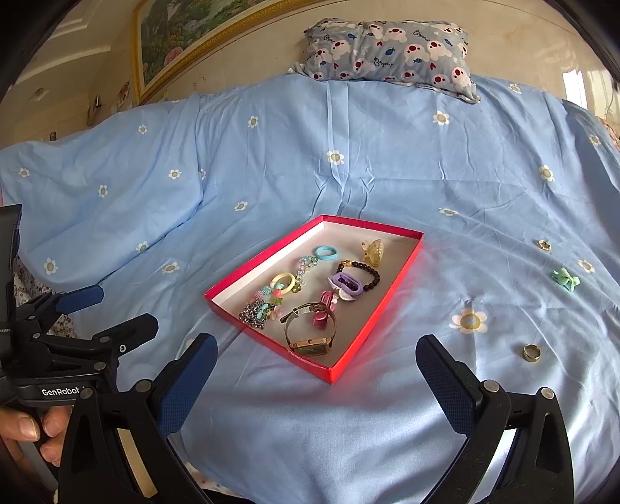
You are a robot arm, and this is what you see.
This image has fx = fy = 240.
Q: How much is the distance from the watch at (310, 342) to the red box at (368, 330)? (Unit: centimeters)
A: 6.2
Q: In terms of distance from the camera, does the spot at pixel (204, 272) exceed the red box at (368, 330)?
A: Yes.
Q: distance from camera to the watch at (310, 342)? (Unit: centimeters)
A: 21.9
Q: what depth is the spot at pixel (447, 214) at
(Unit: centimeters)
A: 43.8
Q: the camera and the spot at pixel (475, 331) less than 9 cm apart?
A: No.
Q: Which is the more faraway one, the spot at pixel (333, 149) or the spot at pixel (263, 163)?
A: spot at pixel (263, 163)
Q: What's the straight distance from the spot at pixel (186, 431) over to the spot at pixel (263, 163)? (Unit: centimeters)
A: 71.7
